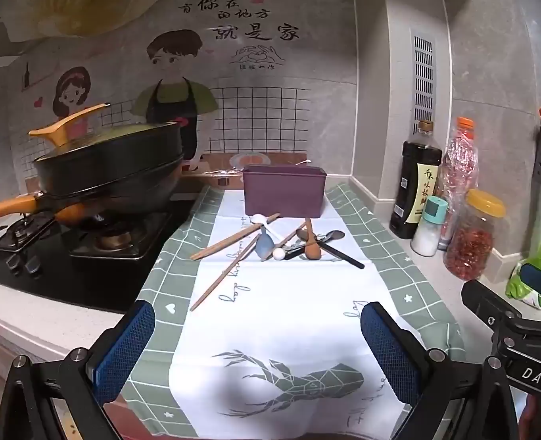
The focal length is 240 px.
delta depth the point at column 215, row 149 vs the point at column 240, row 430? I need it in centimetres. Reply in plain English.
Estimated 46.6cm.
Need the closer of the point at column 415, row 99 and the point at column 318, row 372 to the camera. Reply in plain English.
The point at column 318, row 372, it seems.
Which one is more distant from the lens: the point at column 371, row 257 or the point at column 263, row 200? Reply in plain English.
That's the point at column 263, row 200.
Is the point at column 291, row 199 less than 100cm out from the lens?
yes
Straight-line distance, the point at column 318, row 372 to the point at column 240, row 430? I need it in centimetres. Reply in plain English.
Close to 13.1cm.
